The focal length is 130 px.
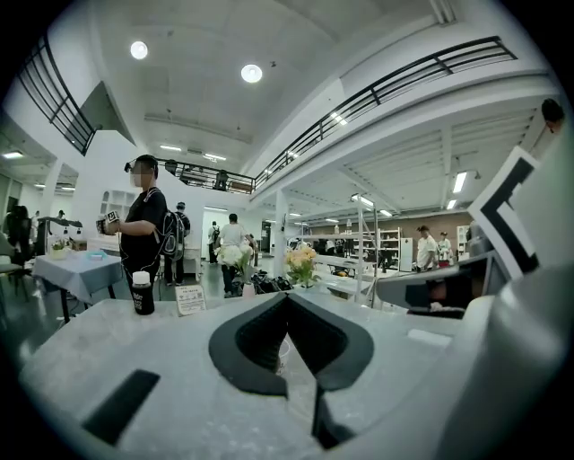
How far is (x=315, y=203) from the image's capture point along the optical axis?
4720mm

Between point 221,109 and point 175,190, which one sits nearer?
point 175,190

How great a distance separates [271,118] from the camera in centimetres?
423.3

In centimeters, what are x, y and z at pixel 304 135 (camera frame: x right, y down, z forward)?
(44.0, -224.7, 297.9)

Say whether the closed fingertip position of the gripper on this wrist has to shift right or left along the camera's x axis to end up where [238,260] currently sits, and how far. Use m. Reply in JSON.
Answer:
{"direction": "left", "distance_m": 0.191}

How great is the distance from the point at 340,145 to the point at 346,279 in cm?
238.3

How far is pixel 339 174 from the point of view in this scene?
2823mm

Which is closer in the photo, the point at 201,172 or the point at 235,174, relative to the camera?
the point at 201,172

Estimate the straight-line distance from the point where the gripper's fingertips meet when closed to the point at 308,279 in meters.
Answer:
0.49

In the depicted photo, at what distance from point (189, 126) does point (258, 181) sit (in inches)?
153.25

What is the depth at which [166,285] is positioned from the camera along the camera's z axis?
6.598 feet

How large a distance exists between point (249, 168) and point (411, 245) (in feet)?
25.64

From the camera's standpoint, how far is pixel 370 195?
3.61 m

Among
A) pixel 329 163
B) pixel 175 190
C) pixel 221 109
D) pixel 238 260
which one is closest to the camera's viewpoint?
pixel 238 260

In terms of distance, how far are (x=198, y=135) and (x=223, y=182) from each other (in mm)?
2572

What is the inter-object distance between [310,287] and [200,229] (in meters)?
3.41

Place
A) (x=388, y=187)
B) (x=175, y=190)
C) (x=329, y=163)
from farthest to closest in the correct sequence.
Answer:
(x=388, y=187) → (x=175, y=190) → (x=329, y=163)

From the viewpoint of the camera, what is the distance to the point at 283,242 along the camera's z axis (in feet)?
10.61

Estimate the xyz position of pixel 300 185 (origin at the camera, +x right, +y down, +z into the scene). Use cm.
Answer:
(34.1, -103.6, 338.4)

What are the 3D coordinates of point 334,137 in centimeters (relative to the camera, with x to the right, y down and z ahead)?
(77.2, -143.5, 191.8)

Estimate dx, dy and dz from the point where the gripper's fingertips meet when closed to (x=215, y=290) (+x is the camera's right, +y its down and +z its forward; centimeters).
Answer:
(-137.9, 119.9, 218.9)

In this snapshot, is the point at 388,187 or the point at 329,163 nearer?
the point at 329,163

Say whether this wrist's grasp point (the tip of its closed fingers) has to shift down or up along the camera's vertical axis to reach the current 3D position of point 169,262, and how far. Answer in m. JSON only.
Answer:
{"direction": "down", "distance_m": 0.681}

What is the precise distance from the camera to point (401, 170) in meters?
2.36

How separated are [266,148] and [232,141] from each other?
6.644 feet

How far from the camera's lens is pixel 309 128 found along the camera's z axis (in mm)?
2783

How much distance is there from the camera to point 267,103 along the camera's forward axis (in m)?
3.67
